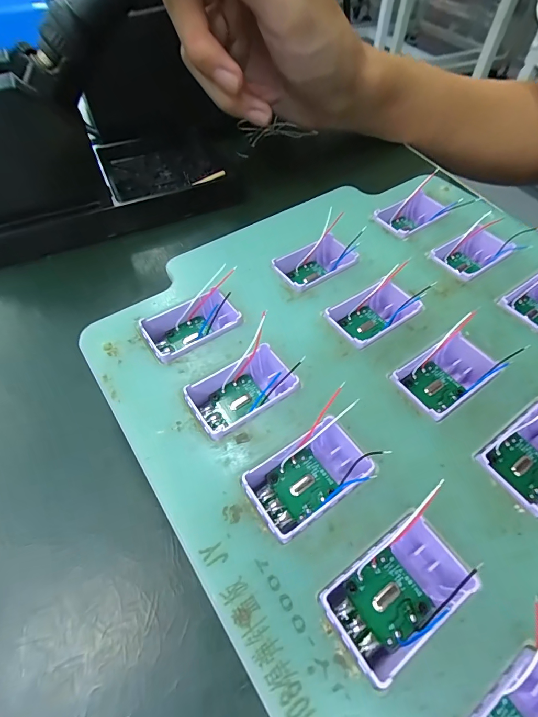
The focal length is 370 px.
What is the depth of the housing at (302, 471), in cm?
10.1
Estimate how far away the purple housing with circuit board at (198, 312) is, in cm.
13.1
